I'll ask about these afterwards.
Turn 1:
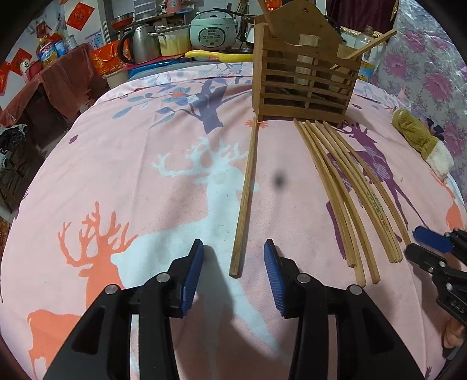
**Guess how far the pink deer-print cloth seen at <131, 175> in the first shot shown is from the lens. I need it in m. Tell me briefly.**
Approximately 0.164 meters.

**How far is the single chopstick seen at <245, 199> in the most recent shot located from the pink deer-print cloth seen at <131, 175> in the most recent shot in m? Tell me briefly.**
Looks like 0.119 meters.

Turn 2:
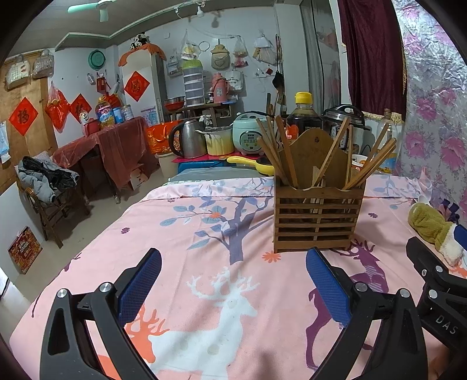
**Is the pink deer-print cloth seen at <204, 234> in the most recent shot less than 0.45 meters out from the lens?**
yep

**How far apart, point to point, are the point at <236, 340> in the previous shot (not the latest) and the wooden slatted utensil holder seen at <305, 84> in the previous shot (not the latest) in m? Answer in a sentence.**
That's roughly 0.278 meters.

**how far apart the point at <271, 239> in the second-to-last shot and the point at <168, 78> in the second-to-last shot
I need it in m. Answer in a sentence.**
It's about 0.435 meters.

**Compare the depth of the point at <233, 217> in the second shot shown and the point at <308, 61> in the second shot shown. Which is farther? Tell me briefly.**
The point at <308, 61> in the second shot shown.

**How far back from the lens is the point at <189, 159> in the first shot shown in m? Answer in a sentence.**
The point at <189, 159> in the first shot shown sits about 0.177 meters away.

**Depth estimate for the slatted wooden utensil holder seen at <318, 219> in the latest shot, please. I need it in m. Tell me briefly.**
0.257 meters or so.

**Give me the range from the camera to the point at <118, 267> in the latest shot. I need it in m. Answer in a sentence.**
That's 0.261 meters.

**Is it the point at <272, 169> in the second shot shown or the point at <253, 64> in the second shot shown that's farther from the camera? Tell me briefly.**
Farther: the point at <253, 64> in the second shot shown

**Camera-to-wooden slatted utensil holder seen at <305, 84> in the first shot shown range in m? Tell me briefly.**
0.191 meters or so.

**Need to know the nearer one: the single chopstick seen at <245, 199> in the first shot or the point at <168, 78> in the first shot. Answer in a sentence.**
The closer one is the single chopstick seen at <245, 199> in the first shot.

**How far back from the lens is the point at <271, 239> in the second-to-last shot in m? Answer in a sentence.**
It's about 0.120 meters away.

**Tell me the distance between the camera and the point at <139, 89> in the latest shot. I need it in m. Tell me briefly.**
Close to 1.791 meters.

